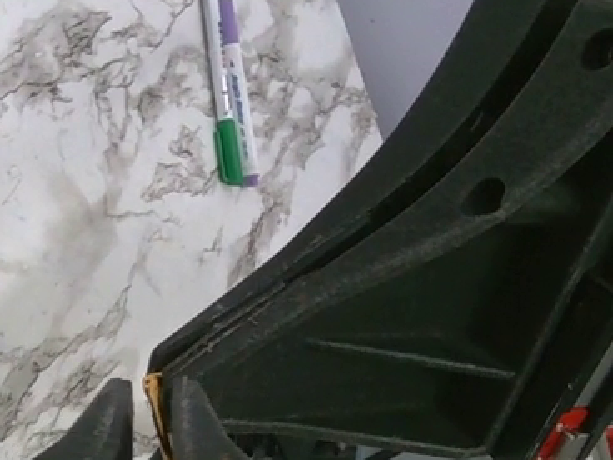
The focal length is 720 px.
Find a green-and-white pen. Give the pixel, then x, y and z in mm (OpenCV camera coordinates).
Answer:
[224, 79], at (-54, -95, 467)

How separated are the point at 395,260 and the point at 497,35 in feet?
0.178

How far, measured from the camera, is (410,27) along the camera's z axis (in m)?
0.679

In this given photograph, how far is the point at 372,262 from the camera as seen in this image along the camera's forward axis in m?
0.152

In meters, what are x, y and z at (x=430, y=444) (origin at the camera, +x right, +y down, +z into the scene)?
(0.029, 0.050, 0.172)

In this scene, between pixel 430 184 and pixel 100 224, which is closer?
pixel 430 184

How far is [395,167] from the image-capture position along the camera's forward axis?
16.7 centimetres

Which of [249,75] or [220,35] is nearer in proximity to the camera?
[220,35]

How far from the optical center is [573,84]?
0.486 ft

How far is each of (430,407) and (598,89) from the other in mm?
79

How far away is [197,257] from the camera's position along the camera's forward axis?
17.00 inches

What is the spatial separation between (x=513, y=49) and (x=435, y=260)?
46 mm

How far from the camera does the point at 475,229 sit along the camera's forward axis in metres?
0.149

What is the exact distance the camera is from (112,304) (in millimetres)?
362

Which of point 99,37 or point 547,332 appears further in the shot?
point 99,37

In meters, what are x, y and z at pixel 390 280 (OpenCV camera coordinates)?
(0.017, 0.011, 0.157)

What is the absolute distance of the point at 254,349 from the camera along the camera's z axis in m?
0.151

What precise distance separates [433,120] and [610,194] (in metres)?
0.039
